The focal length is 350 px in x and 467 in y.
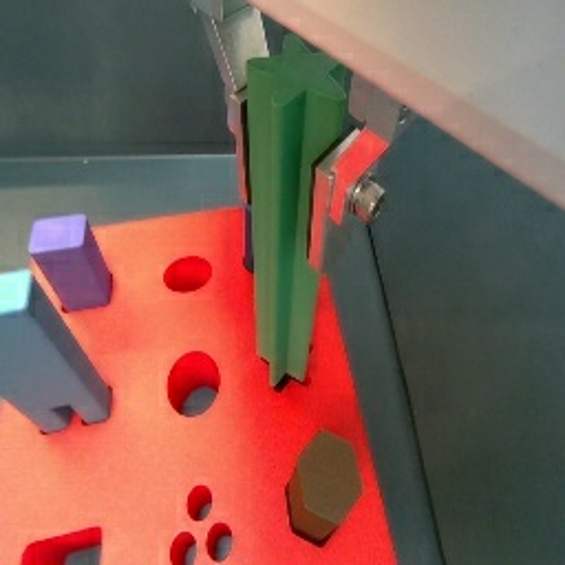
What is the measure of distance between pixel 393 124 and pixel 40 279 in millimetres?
274

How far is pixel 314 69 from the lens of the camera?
0.406ft

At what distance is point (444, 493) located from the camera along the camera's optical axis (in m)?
0.243

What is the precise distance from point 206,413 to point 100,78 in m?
0.286

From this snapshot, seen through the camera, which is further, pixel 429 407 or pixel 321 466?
pixel 429 407

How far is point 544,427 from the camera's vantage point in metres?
0.213

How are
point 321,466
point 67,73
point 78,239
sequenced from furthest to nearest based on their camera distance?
1. point 67,73
2. point 78,239
3. point 321,466

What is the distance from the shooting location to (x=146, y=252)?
27.8 cm

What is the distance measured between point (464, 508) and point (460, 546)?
0.018m

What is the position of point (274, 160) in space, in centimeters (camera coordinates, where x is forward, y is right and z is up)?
(12.7, -0.1, 3.4)

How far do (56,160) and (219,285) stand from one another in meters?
0.267

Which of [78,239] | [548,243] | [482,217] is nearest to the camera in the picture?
[78,239]

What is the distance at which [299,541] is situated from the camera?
7.72 inches

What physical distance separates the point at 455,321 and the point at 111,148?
381 mm

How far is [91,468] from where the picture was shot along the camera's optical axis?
20.6cm

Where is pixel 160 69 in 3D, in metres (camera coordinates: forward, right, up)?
(0.348, -0.118, 0.163)

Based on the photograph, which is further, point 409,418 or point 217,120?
point 217,120

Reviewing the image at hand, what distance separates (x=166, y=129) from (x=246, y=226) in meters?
0.198

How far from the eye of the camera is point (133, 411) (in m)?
0.222

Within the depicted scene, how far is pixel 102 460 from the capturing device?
20.9 centimetres

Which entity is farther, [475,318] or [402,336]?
[402,336]

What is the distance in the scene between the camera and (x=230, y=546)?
0.214m

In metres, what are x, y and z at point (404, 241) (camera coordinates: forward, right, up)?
(0.325, 0.122, 0.029)
